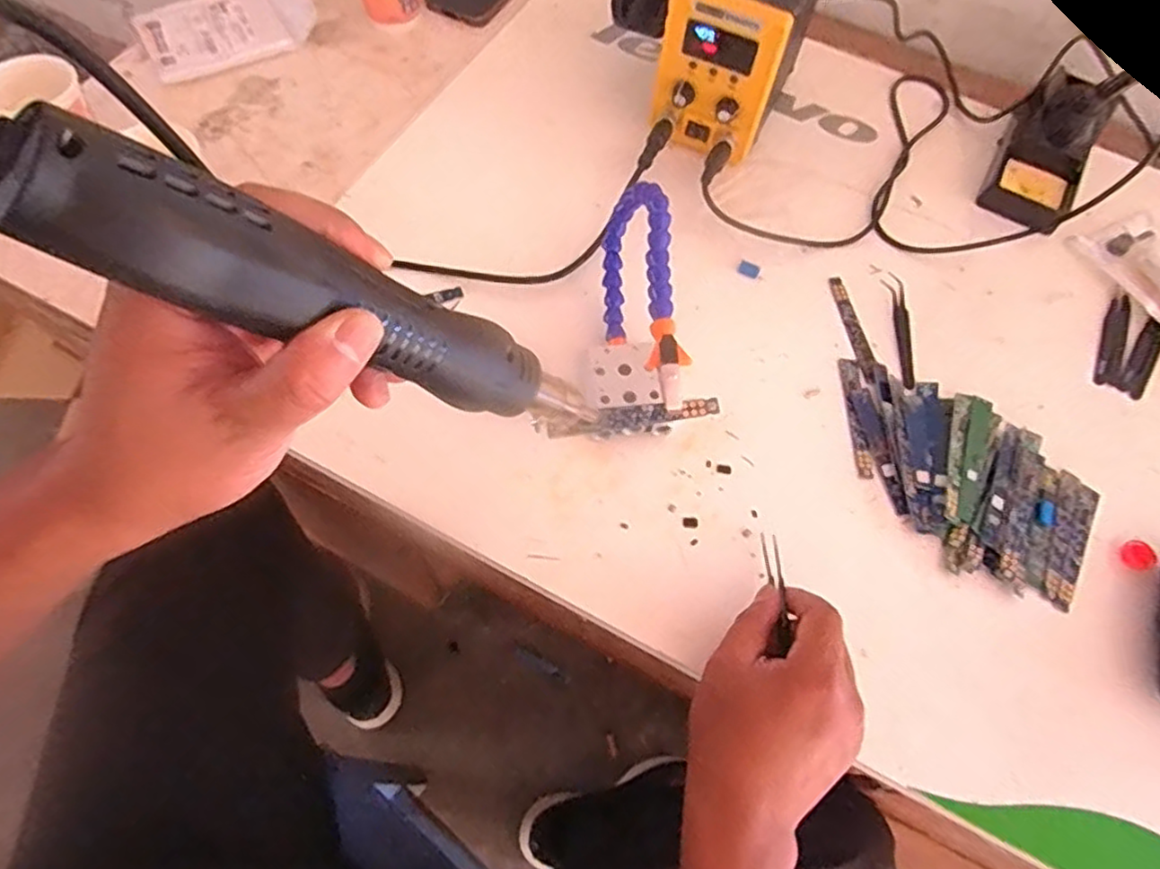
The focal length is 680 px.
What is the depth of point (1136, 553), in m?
0.47
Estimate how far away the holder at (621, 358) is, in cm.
47.5
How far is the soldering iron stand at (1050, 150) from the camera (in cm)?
60.0
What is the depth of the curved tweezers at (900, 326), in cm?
54.6
